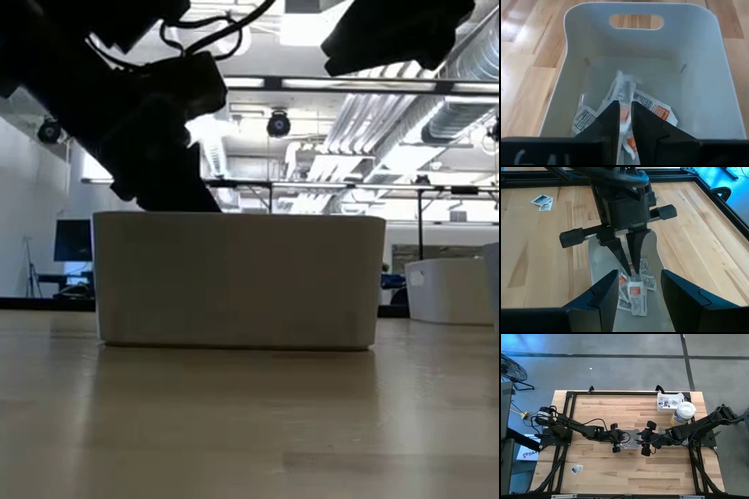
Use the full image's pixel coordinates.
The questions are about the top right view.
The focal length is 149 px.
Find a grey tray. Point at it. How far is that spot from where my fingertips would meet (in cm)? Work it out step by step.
Where the fingertips would meet: at (627, 109), depth ≈ 11.0 cm
Grey tray: at (578, 60), depth ≈ 17.9 cm
Ahead = object depth - fingertip depth = 17.9 - 11.0 = 6.9 cm
Right of the fingertips ≈ -5.2 cm
Down from the fingertips ≈ -4.8 cm
Distance = √(ahead² + right² + down²) = √(6.9² + (-5.2)² + (-4.8)²) = 9.9 cm
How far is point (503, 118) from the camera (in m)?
0.188
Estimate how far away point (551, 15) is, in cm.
27.1
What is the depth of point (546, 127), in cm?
12.6
